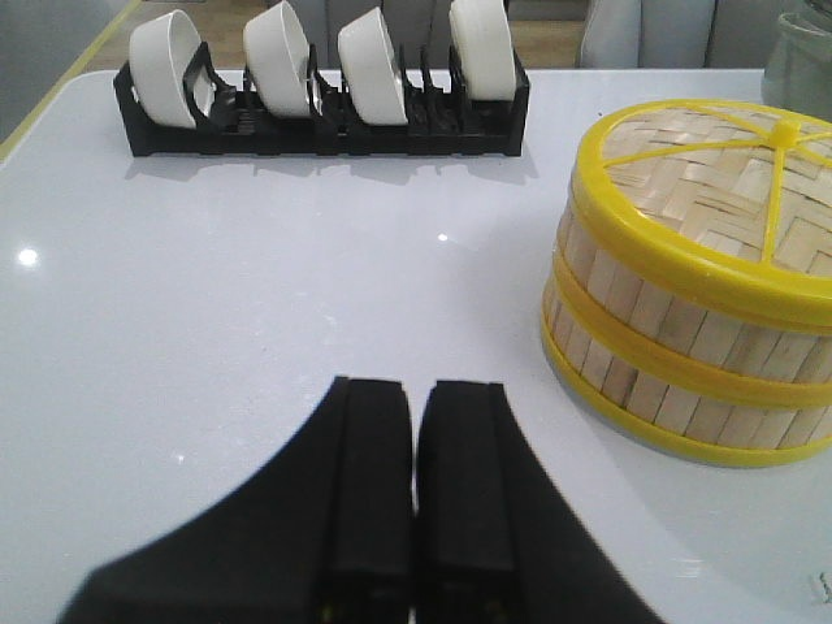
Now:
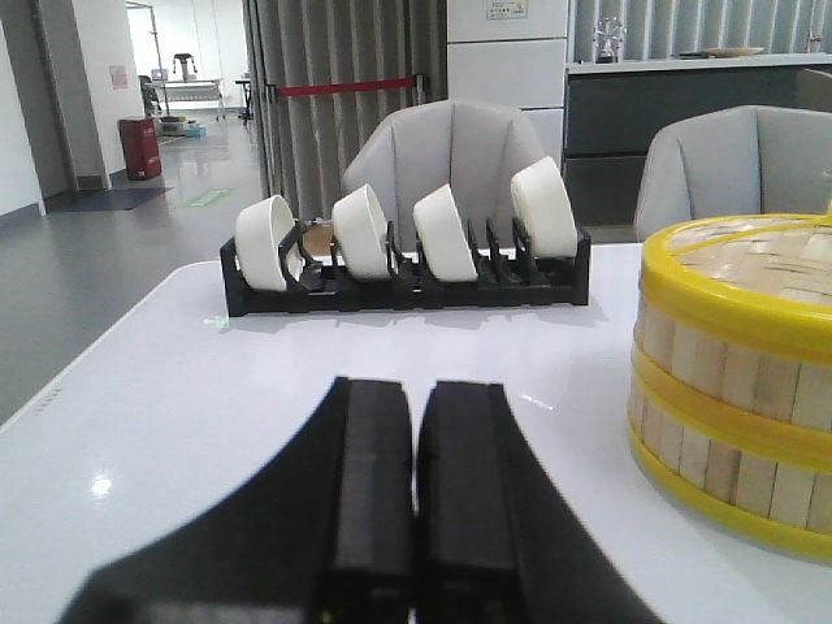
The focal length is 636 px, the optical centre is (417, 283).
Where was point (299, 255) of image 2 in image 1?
[208, 79]
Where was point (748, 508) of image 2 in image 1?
[637, 414]
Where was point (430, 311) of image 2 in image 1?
[356, 158]
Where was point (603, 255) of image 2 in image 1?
[543, 85]
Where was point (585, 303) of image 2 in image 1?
[518, 154]
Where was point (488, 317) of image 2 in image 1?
[417, 169]
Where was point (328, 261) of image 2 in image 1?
[241, 86]
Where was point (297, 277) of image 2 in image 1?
[206, 111]
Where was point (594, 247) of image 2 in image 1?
[535, 73]
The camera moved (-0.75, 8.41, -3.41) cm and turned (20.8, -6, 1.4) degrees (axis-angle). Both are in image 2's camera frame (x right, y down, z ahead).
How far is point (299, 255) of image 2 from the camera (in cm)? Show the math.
Match in image 1: (208, 79)
Lens distortion: small
With the camera's turn undone = (208, 79) rotated by (-20.8, 6, -1.4) degrees = (286, 323)
Parallax in y = 323 - 255 = 68 px
Pixels from centre = 323 - 283 = 40 px
Depth = (focal length * move down - pixels from centre * move ahead) / parallax = (636 * 8.41 - 40 * (-3.41)) / 68 = (5348.76 - (-136.4)) / 68 = 5485.16 / 68 = 80.7 cm
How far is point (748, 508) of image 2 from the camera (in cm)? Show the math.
Match in image 1: (637, 414)
Lens distortion: small
With the camera's turn undone = (637, 414) rotated by (-20.8, 6, -1.4) degrees = (766, 694)
Parallax in y = 694 - 508 = 186 px
Pixels from centre = 694 - 283 = 411 px
Depth = (focal length * move down - pixels from centre * move ahead) / parallax = (636 * 8.41 - 411 * (-3.41)) / 186 = (5348.76 - (-1401.51)) / 186 = 6750.27 / 186 = 36.3 cm
